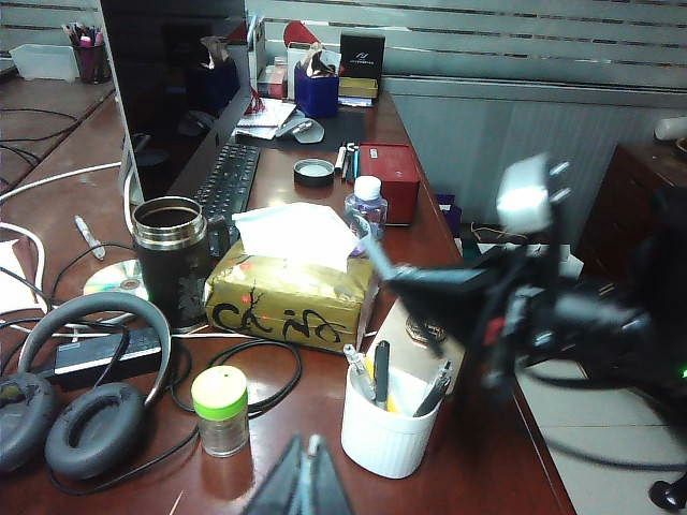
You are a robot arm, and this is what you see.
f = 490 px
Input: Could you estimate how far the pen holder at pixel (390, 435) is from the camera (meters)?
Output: 0.442m
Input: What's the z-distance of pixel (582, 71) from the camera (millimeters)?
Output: 1582mm
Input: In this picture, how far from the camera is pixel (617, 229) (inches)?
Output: 66.1in
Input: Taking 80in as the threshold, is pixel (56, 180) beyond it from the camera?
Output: No
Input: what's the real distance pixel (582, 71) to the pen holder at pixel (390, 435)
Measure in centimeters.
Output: 154.5cm
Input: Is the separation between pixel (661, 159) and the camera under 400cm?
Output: Yes
